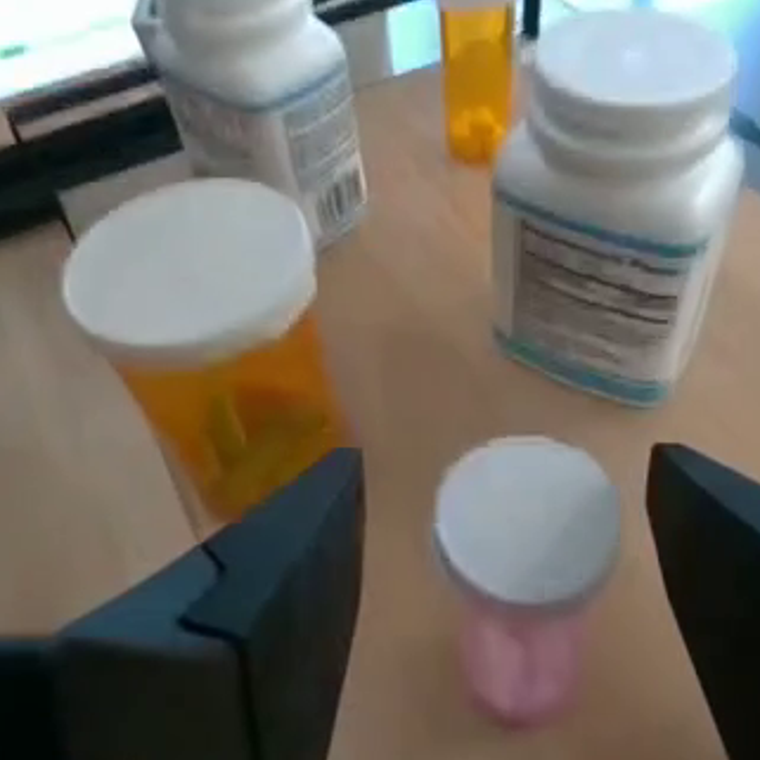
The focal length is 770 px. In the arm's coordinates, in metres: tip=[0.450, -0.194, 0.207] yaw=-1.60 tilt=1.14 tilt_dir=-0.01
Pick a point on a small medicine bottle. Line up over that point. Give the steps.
Small medicine bottle: at (519, 569)
Spot straight below the gripper: (520, 480)
Offset right in the image: about -0.001 m
Offset up in the image: about -0.013 m
Image right, in the arm's axes = (cos(yaw), sin(yaw)) = (cos(-1.60), sin(-1.60)) = (-0.029, -1.000)
Image up, in the arm's axes = (-sin(yaw), cos(yaw)) = (1.000, -0.029)
Move = offset right * image right + offset up * image up = -0.001 * (-0.029, -1.000) + (-0.013) * (1.000, -0.029) = (-0.013, 0.001) m
Target = tip + move = (0.450, -0.194) + (-0.013, 0.001) = (0.437, -0.193) m
Length of the move = sqrt((-0.013)^2 + 0.001^2) = 0.013 m
Lined up before the move (within 0.02 m)? 0.013 < 0.02, so yes
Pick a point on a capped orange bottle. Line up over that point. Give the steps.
Capped orange bottle: at (216, 356)
Spot straight below the gripper: (520, 480)
Offset right in the image: about -0.049 m
Offset up in the image: about 0.027 m
Image right, in the arm's axes = (cos(yaw), sin(yaw)) = (cos(-1.60), sin(-1.60)) = (-0.029, -1.000)
Image up, in the arm's axes = (-sin(yaw), cos(yaw)) = (1.000, -0.029)
Move = offset right * image right + offset up * image up = -0.049 * (-0.029, -1.000) + 0.027 * (1.000, -0.029) = (0.028, 0.048) m
Target = tip + move = (0.450, -0.194) + (0.028, 0.048) = (0.478, -0.146) m
Length of the move = sqrt(0.028^2 + 0.048^2) = 0.056 m
Lined up before the move (within 0.02 m)? 0.056 >= 0.02, so no
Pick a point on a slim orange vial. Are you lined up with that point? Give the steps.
Slim orange vial: at (479, 60)
Spot straight below the gripper: (520, 480)
Offset right in the image: about -0.001 m
Offset up in the image: about 0.168 m
Image right, in the arm's axes = (cos(yaw), sin(yaw)) = (cos(-1.60), sin(-1.60)) = (-0.029, -1.000)
Image up, in the arm's axes = (-sin(yaw), cos(yaw)) = (1.000, -0.029)
Move = offset right * image right + offset up * image up = -0.001 * (-0.029, -1.000) + 0.168 * (1.000, -0.029) = (0.168, -0.004) m
Target = tip + move = (0.450, -0.194) + (0.168, -0.004) = (0.618, -0.198) m
Length of the move = sqrt(0.168^2 + (-0.004)^2) = 0.168 m
Lined up (within 0.02 m)? 0.168 >= 0.02, so no
